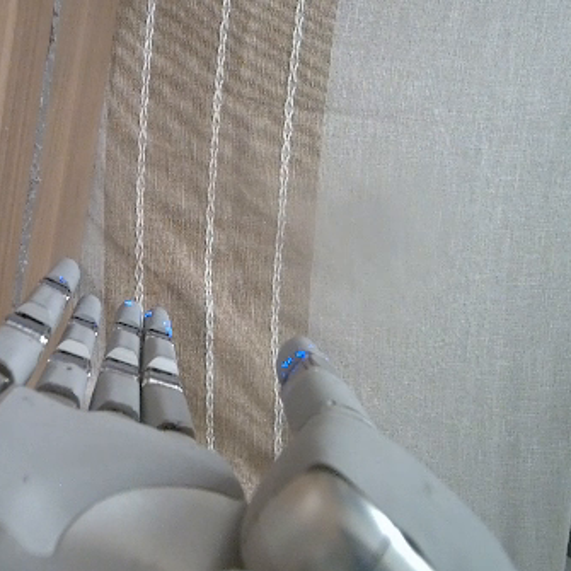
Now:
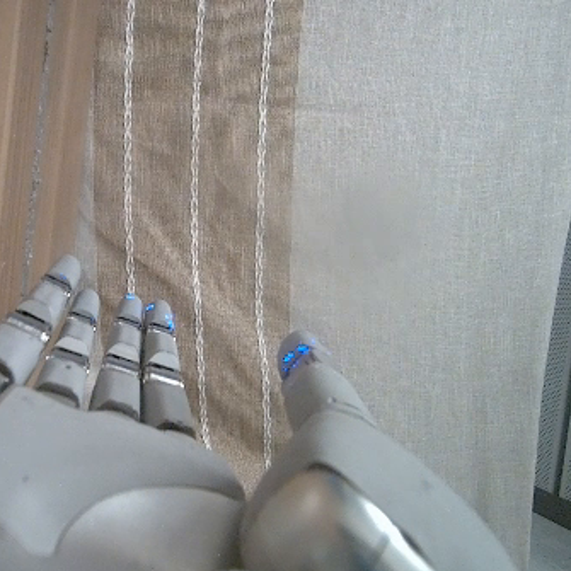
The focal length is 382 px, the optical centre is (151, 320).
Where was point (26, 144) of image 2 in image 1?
[23, 138]
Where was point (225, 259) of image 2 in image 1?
[241, 270]
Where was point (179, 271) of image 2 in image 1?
[191, 281]
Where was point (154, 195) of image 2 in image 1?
[168, 198]
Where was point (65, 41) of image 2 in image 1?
[76, 29]
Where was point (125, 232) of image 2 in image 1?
[135, 237]
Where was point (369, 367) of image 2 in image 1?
[391, 393]
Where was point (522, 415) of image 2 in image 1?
[559, 455]
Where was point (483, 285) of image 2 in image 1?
[522, 312]
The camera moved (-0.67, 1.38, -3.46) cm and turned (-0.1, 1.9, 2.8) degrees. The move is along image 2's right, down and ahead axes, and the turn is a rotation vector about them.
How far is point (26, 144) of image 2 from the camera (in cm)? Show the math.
Match in image 1: (23, 138)
Lens distortion: small, but non-square pixels can throw off triangulation
Depth ≈ 30.4 cm
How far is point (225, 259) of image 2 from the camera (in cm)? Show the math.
Match in image 1: (241, 270)
Lens distortion: small
With the camera's turn undone = (241, 270) rotated by (0.1, -1.9, -2.8) degrees = (225, 266)
Parallax in y = 266 − 259 = 7 px, too small to triangulate
Depth ≈ 61.9 cm
